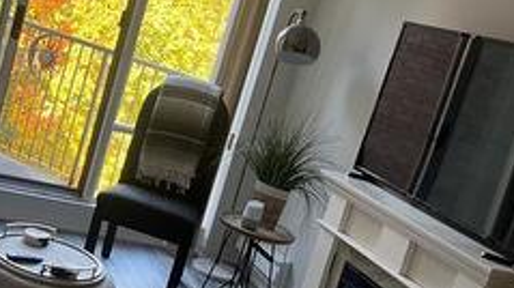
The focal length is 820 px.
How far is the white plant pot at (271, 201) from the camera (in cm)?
420.3
